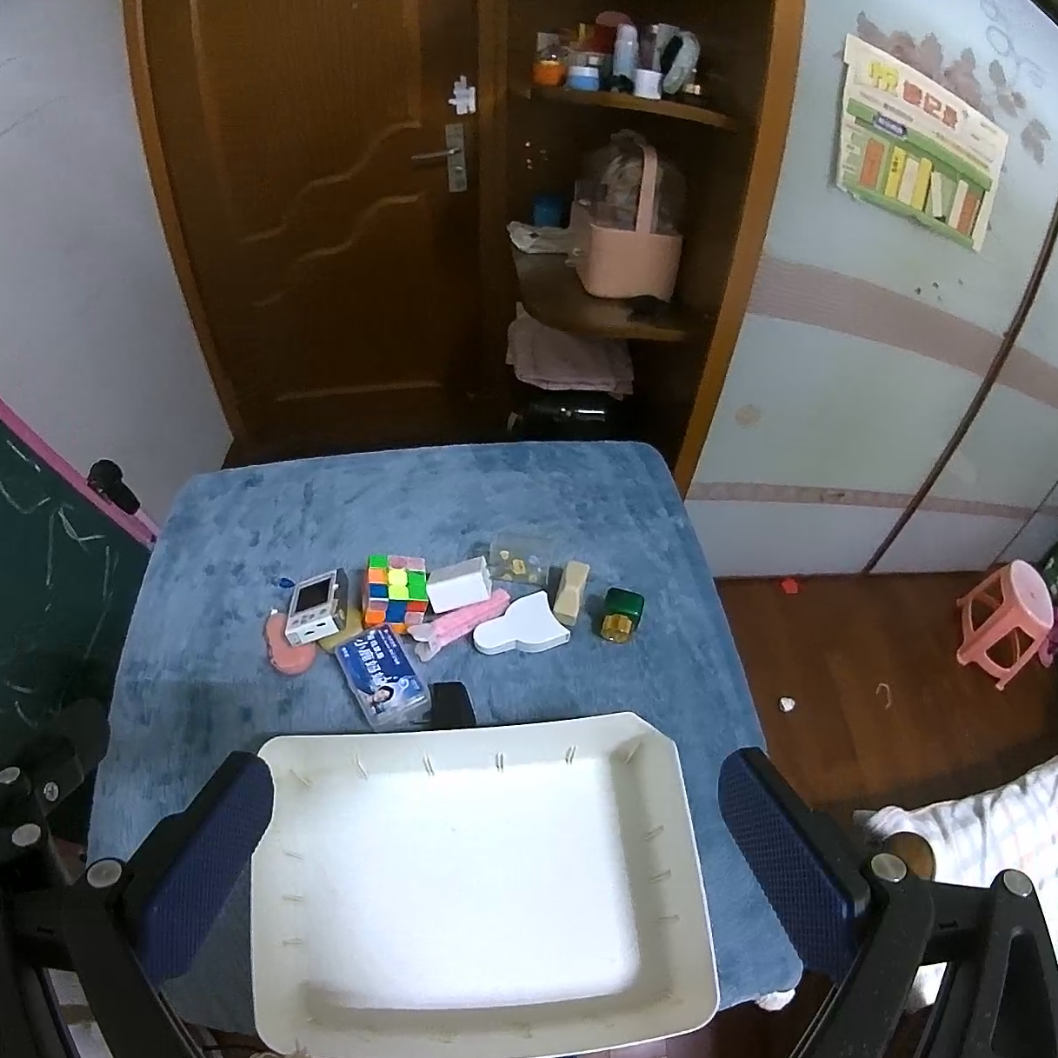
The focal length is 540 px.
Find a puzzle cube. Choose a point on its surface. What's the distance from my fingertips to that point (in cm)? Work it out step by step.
Where the fingertips would meet: at (501, 747), depth: about 12.9 cm
Puzzle cube: at (395, 579), depth: about 46.8 cm
Ahead = object depth - fingertip depth = 46.8 - 12.9 = 33.9 cm
Right of the fingertips: about -9.1 cm
Down from the fingertips: about -5.4 cm
Straight-line distance = sqrt(ahead^2 + right^2 + down^2) = sqrt(33.9^2 + (-9.1)^2 + (-5.4)^2) = 35.5 cm
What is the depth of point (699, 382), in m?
0.81
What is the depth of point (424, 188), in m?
0.98
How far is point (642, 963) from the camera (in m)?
0.33
